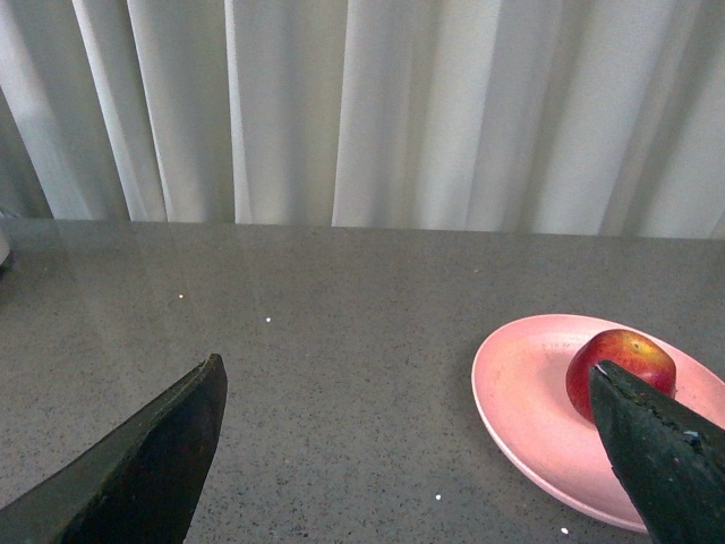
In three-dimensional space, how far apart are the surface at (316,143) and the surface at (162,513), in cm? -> 63.6 centimetres
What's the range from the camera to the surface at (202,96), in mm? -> 635 millimetres
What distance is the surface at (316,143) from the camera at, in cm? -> 66.5 centimetres
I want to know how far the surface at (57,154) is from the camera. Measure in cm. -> 66.9 centimetres
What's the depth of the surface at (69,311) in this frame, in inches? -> 20.7 inches
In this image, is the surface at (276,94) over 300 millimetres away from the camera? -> Yes
